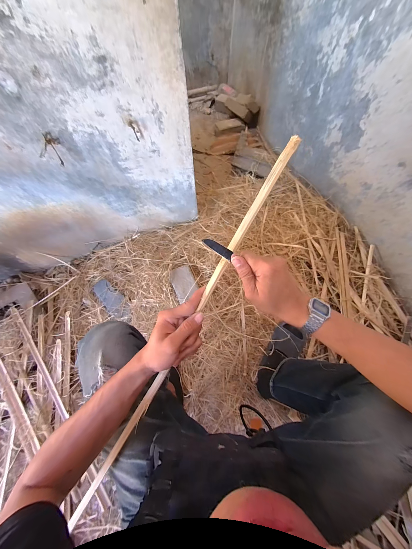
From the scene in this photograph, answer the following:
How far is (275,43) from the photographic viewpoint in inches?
43.51

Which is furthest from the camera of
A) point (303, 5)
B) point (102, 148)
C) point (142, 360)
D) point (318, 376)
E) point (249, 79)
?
point (249, 79)

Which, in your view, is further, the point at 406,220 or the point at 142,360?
the point at 406,220

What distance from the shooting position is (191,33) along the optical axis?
54.32 inches

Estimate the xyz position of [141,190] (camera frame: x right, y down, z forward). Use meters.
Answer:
(-0.271, -0.355, 0.823)

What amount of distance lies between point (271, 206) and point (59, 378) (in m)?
1.26

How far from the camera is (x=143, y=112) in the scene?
1.939ft

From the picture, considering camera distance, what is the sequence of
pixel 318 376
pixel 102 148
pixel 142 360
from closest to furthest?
pixel 142 360
pixel 318 376
pixel 102 148

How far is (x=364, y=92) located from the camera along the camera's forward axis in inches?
30.01

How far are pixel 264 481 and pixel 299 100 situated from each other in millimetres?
1520

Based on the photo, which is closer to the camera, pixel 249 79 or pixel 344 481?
pixel 344 481

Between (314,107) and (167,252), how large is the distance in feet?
3.39

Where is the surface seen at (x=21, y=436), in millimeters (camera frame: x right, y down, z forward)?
(-657, 577, 694)

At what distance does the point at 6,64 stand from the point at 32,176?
0.29 m

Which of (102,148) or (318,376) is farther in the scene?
(102,148)

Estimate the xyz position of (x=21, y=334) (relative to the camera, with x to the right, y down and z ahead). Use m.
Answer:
(-0.796, 0.261, 0.842)

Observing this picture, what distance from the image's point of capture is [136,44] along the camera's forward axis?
1.543 feet

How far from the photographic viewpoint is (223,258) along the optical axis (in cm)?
32.1

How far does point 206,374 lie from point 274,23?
1.84m

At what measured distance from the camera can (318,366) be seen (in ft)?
1.65

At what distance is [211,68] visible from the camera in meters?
1.59

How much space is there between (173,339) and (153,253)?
775 mm

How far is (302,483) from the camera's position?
346mm
